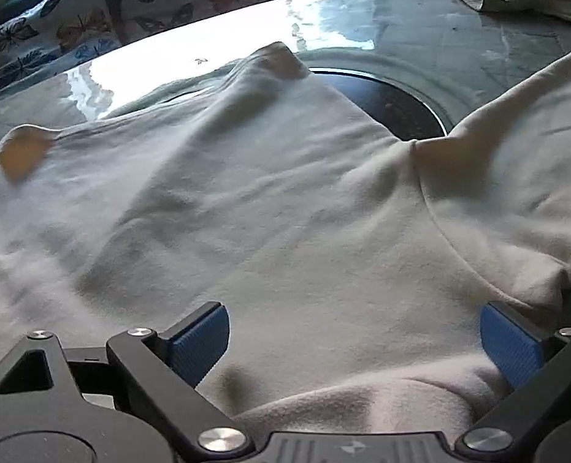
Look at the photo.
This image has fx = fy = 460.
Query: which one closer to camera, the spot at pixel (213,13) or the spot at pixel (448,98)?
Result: The spot at pixel (448,98).
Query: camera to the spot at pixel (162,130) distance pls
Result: Approx. 31.9 cm.
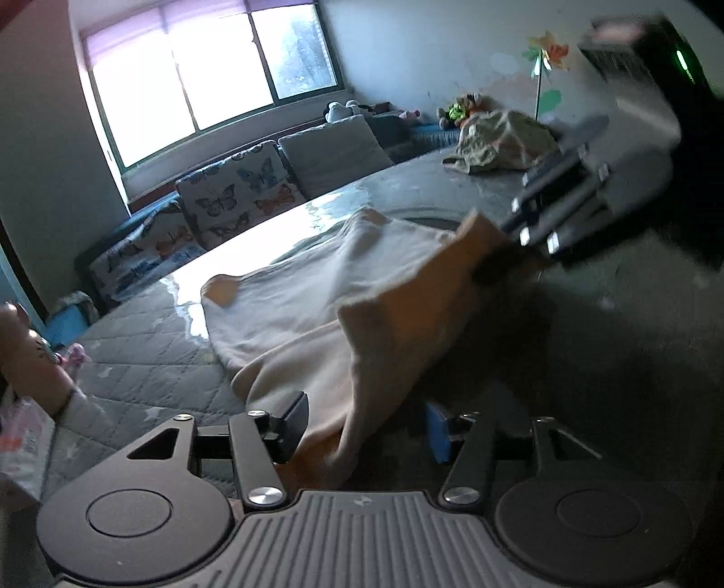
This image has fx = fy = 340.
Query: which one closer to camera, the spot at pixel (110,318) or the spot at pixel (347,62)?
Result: The spot at pixel (110,318).
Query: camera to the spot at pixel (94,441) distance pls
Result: Approx. 22.8 cm.
